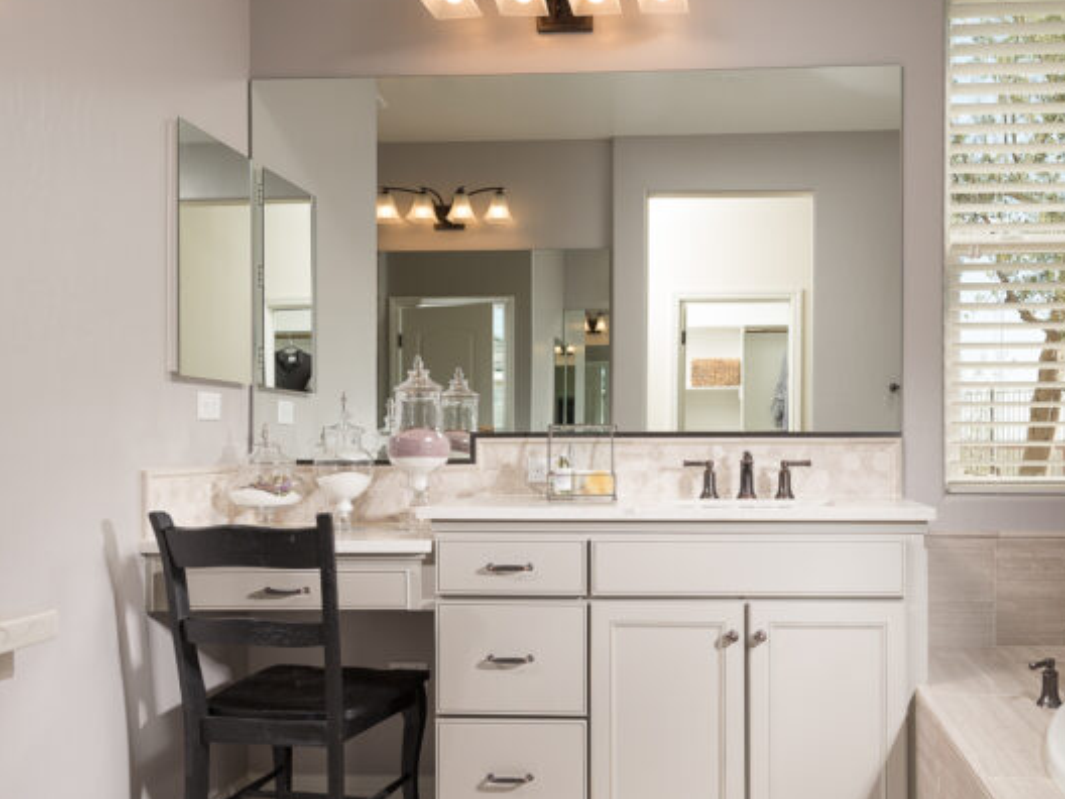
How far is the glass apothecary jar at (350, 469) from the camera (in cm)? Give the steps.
Endpoints: (338, 395), (344, 526)
Real size ≈ 37.2 cm
Apparent size = √((344 − 338)² + (526 − 395)²) = 131 px
Focal length ≈ 1090 px
Distance = focal length × real size ÷ apparent size = 1090 × 37.2 ÷ 131 = 309.5 cm
